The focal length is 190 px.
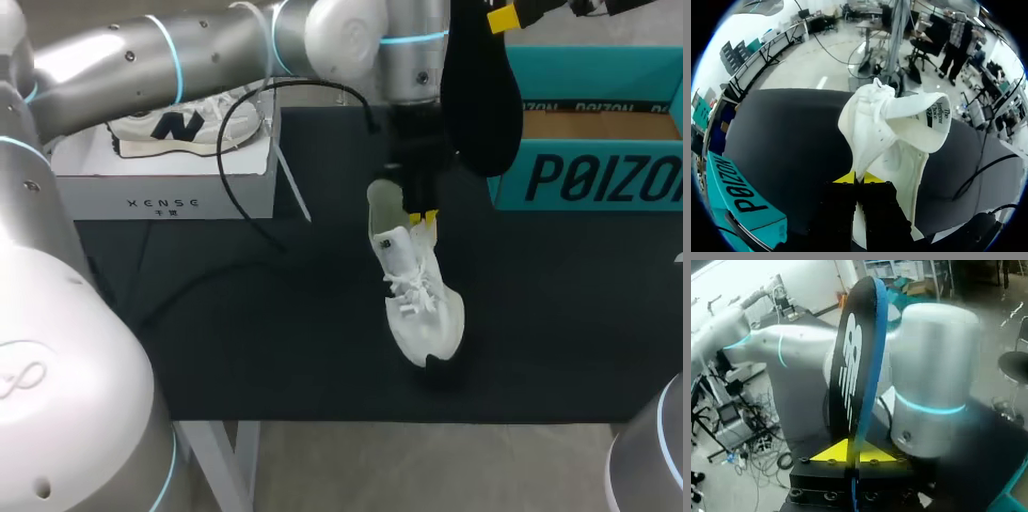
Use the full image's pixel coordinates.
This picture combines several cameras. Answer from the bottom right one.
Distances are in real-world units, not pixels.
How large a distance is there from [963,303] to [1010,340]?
5.205 ft

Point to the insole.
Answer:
(854, 386)

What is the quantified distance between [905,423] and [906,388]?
0.147 ft

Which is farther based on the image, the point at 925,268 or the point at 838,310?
the point at 838,310

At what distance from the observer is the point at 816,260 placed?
398.3cm

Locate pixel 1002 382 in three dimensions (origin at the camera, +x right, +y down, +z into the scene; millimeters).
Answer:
(1449, -3, 1590)

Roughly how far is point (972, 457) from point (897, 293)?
3.224 m

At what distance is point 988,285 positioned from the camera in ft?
12.376

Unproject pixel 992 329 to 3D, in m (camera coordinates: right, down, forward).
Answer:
(2.017, -0.808, 2.330)

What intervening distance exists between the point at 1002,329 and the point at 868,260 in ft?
11.889

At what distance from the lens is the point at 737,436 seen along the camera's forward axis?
178.7 centimetres

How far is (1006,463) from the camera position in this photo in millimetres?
434

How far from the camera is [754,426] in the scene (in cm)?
191.8

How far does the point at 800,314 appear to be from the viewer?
2.456 metres

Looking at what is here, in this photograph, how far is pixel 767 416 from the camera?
2130 mm

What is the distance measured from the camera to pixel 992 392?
155.6 cm

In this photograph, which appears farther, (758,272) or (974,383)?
(758,272)

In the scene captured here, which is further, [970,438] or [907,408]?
[970,438]
